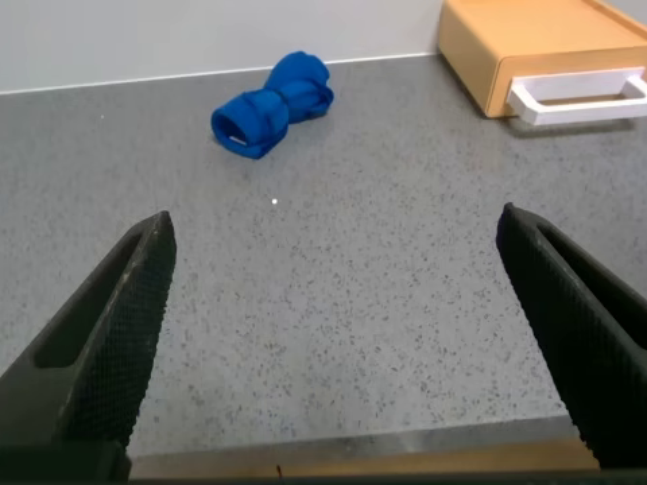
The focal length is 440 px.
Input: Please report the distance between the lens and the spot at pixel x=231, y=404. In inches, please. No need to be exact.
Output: roughly 11 inches
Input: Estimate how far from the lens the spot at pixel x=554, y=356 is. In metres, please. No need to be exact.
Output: roughly 0.10 metres
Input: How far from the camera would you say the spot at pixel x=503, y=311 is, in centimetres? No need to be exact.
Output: roughly 34 centimetres
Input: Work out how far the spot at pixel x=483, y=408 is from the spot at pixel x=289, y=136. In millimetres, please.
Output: roughly 363 millimetres
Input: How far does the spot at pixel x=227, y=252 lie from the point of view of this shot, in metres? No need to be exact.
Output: roughly 0.39 metres
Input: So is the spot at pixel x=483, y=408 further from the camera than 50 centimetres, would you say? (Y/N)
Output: N
